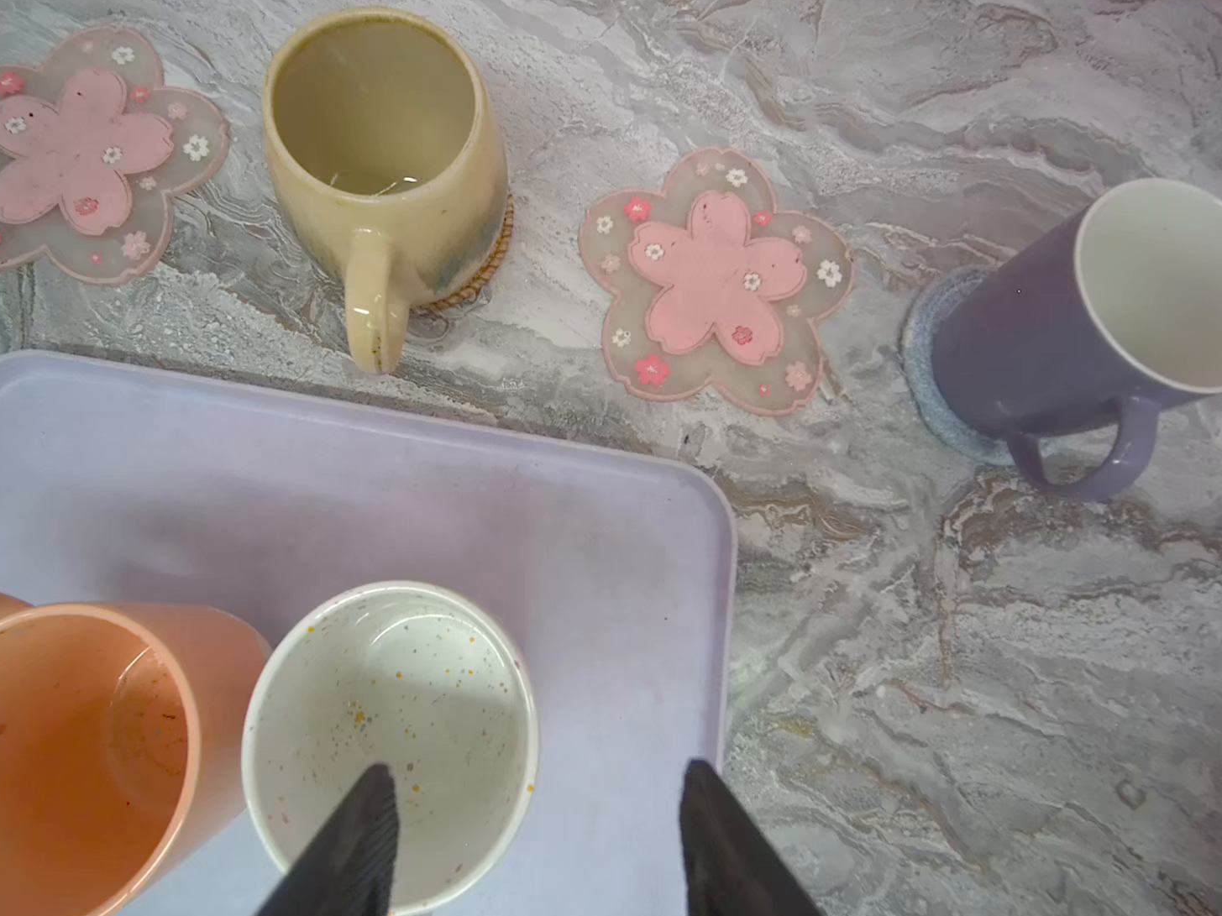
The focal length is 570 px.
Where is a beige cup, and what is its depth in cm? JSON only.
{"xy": [387, 161], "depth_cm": 27.5}
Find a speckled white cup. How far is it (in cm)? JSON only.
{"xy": [392, 679], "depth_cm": 25.7}
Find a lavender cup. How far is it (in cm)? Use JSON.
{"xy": [1131, 319], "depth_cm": 27.2}
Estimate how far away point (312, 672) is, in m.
0.20
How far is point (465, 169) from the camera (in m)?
0.22
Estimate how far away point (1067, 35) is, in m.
0.37
